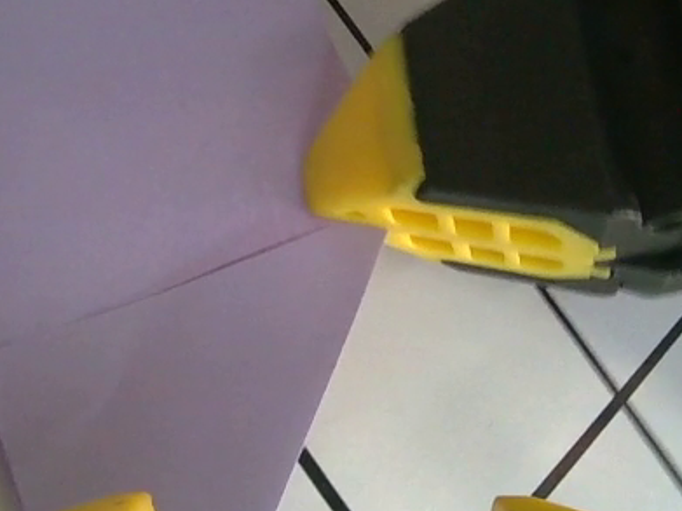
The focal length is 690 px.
Question: what is distance between the surface at <658, 142> and the surface at <238, 510>
(Unit: centimeters) Just the number.
Answer: 11.5

Question: what is distance between the surface at <641, 56> and the surface at <262, 142>
(Unit: centimeters) Just the number.
Answer: 10.3

Question: How far does the surface at <234, 210> lie from the point of view of this shot in centimeters? Just the number.
Answer: 18.4

Question: Which is at a greater distance from the camera, the surface at <299, 272> or the surface at <238, 510>?
Answer: surface at <299, 272>

Question: Depth-wise, which is further back, the surface at <262, 142> or the surface at <641, 56>?
Answer: surface at <262, 142>

Question: Order the surface at <658, 142> and the surface at <133, 65> by distance to the camera: which is closest?
Answer: surface at <658, 142>

